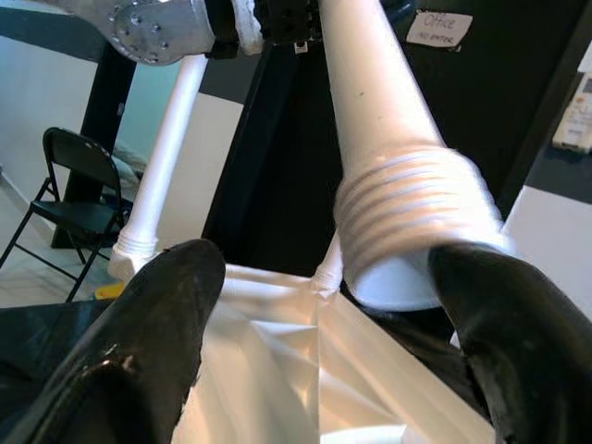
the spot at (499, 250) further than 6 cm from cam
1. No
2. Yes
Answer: 2.
